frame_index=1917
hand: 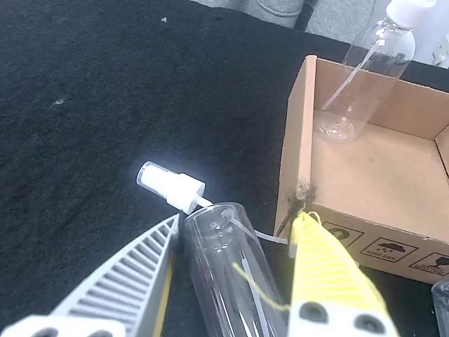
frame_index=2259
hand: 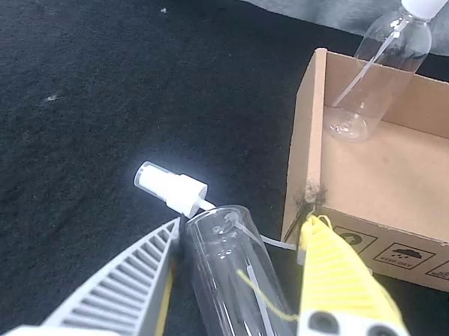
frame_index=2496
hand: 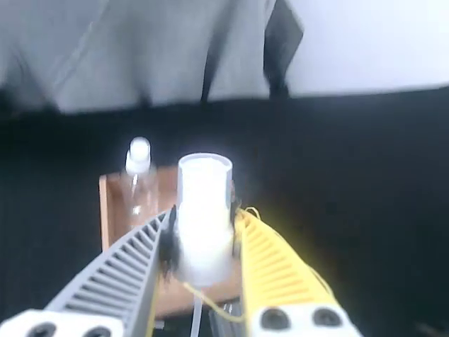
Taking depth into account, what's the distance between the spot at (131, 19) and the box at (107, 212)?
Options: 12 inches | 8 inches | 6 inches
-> 12 inches
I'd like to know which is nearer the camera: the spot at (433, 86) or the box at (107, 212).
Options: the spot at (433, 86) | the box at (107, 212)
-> the box at (107, 212)
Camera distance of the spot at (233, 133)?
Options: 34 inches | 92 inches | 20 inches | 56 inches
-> 20 inches
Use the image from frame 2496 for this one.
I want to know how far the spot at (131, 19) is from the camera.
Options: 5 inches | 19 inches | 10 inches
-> 19 inches
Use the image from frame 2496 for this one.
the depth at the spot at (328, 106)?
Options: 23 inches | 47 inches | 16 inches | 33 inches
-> 23 inches
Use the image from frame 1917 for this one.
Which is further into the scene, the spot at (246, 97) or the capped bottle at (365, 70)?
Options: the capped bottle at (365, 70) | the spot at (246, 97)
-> the spot at (246, 97)
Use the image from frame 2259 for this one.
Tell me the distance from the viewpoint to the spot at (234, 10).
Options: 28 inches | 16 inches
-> 16 inches
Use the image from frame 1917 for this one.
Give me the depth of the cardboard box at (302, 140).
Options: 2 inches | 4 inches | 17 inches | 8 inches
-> 8 inches
